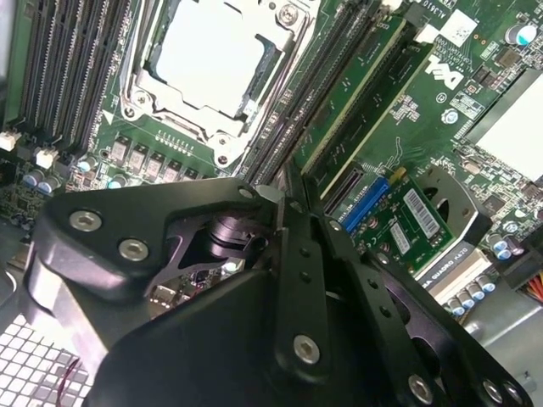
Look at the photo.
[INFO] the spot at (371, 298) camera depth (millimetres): 90
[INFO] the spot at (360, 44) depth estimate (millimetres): 158
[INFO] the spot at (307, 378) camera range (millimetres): 61
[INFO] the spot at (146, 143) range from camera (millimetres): 191
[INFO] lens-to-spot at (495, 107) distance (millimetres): 169
